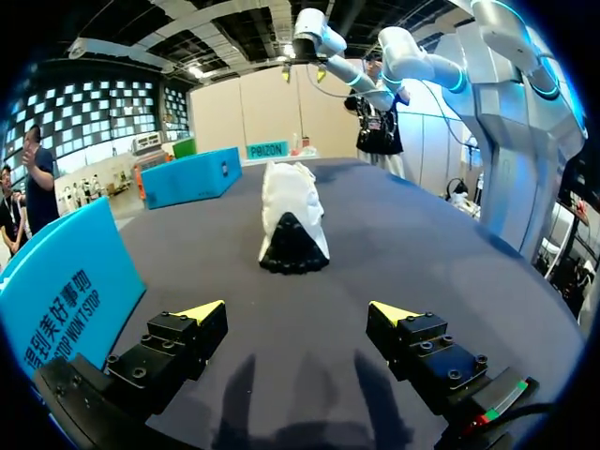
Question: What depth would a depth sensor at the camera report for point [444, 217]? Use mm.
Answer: 343 mm

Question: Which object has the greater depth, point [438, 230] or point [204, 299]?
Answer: point [438, 230]

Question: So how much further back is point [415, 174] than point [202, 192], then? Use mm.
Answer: 1746 mm

